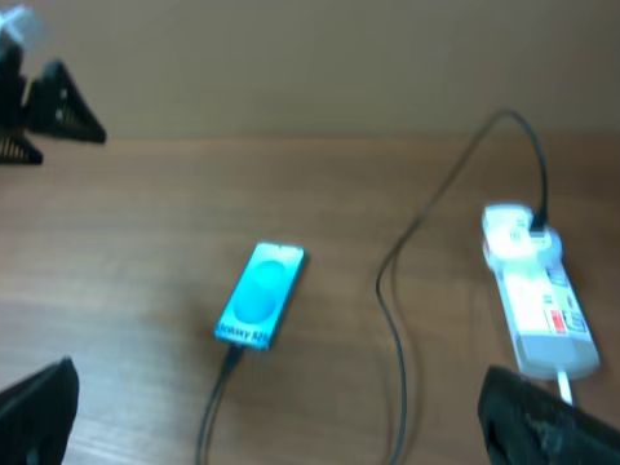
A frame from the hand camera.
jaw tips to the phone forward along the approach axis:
0.32m
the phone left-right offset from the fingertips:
Left by 0.03m
